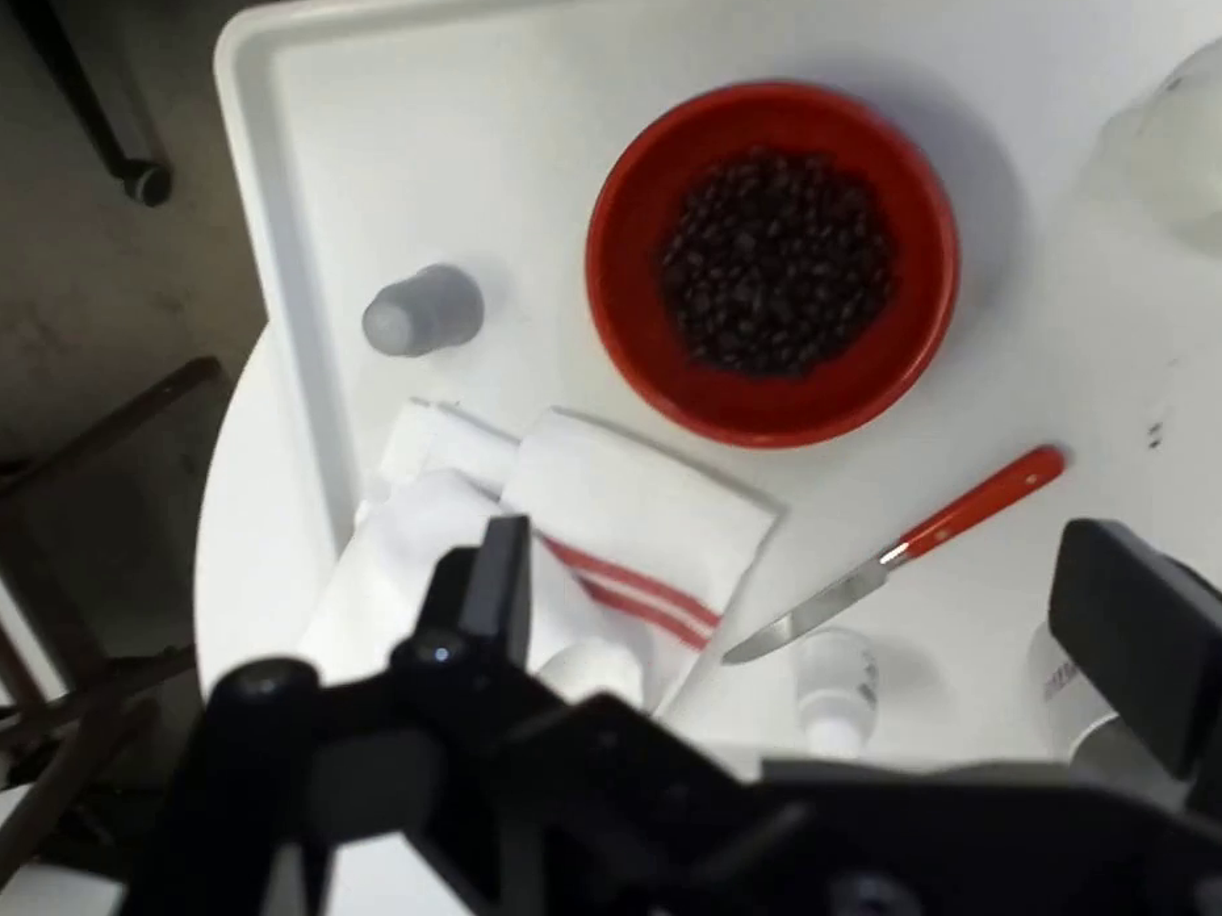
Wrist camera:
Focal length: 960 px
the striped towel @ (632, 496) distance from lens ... 53.0 cm.
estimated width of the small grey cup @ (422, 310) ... 3.9 cm.
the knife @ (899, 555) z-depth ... 50.5 cm.
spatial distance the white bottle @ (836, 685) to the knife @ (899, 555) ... 7.5 cm.
